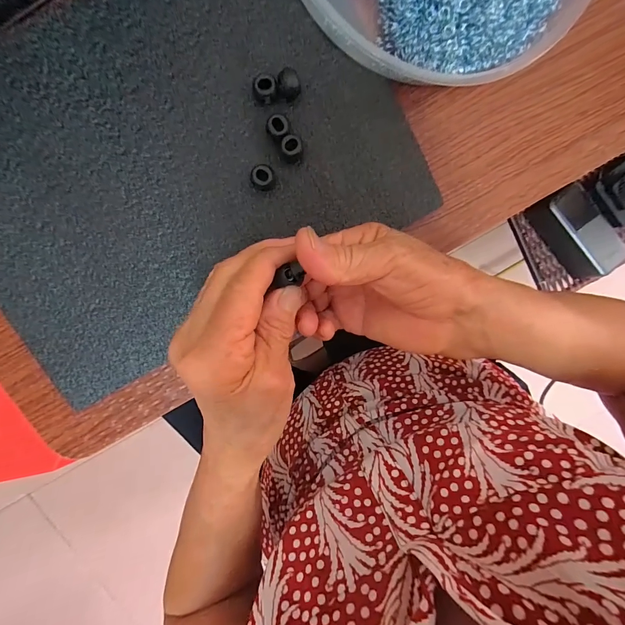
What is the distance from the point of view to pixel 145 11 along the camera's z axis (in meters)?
0.22

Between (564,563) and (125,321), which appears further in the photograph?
(125,321)

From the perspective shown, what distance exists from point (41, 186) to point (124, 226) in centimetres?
6.4

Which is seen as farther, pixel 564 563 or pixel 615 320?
pixel 615 320

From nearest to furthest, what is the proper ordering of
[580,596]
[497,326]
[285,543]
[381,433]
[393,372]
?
[580,596] → [497,326] → [285,543] → [381,433] → [393,372]

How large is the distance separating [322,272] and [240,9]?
209 millimetres

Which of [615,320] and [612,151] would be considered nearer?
[615,320]

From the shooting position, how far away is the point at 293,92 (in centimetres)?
22.8

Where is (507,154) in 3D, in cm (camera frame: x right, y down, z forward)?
(15.7, -12.7, 26.1)

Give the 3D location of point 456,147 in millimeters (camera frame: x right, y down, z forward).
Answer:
(116, -133, 259)

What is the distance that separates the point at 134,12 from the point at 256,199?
0.15 meters

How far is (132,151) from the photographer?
237mm

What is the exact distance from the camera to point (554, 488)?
0.17 m

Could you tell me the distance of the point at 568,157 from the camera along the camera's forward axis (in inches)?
10.38

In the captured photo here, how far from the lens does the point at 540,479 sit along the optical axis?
18.7 centimetres

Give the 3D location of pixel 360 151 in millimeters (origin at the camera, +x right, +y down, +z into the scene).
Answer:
(36, -122, 243)

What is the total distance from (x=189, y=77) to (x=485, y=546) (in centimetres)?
35.1

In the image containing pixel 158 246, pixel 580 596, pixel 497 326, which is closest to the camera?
pixel 580 596

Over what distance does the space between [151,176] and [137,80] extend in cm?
6.6

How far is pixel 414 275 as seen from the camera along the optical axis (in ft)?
0.56

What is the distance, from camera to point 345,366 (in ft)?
1.16

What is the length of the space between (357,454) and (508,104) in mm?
306

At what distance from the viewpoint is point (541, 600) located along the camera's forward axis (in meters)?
0.14
